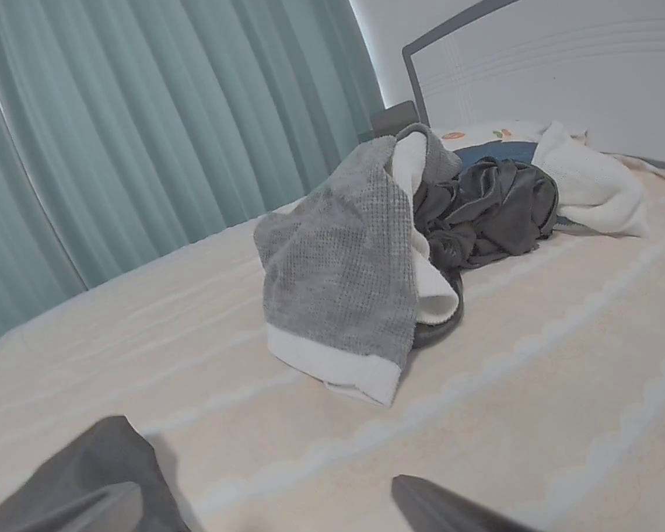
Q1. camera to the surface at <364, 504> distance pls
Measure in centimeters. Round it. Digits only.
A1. 11

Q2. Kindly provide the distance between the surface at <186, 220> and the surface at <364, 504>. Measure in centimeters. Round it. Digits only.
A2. 144

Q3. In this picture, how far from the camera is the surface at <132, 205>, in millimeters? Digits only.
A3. 1226

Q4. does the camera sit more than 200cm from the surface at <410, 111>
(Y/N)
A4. N.

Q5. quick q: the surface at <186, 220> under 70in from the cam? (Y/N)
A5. Y.

